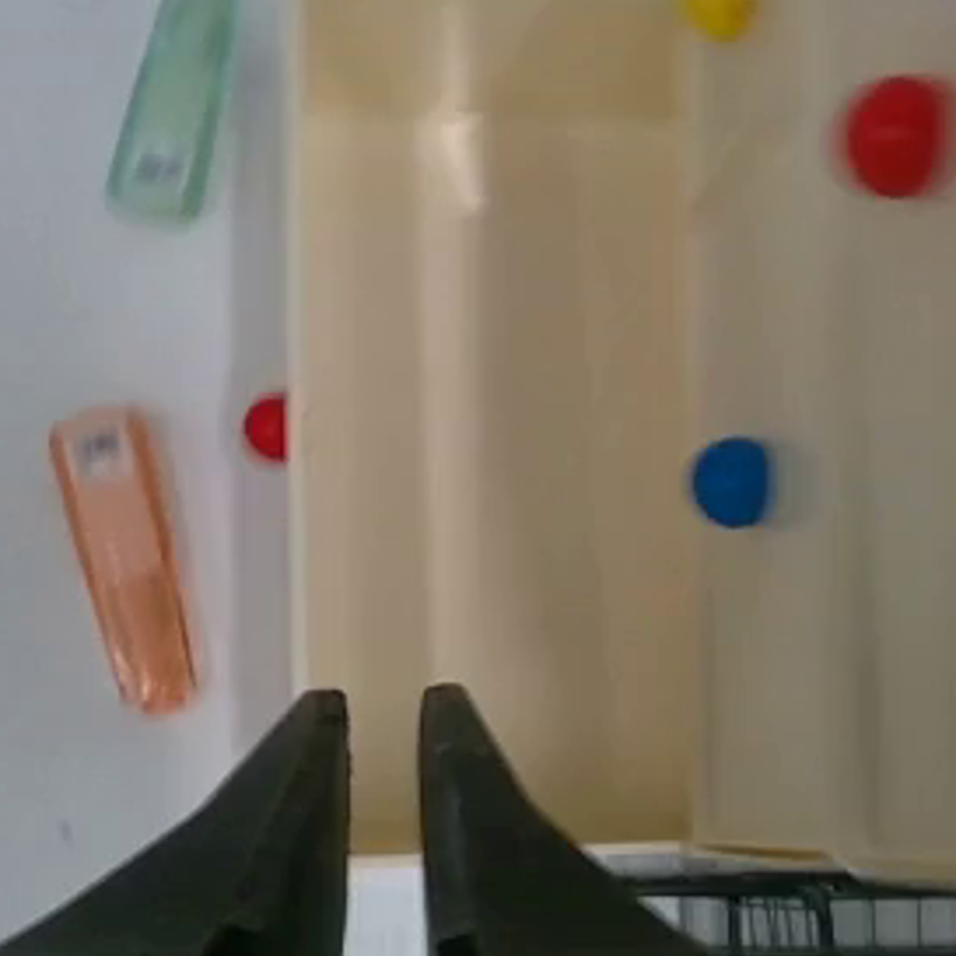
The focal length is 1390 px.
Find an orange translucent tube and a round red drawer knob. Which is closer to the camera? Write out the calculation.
Orange translucent tube: at (103, 446), depth ≈ 38.7 cm
Round red drawer knob: at (898, 127), depth ≈ 20.9 cm
Comparison: 20.9 < 38.7
Answer: round red drawer knob
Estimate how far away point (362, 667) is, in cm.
38.3
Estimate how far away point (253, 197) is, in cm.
41.2
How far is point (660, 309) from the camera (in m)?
0.418
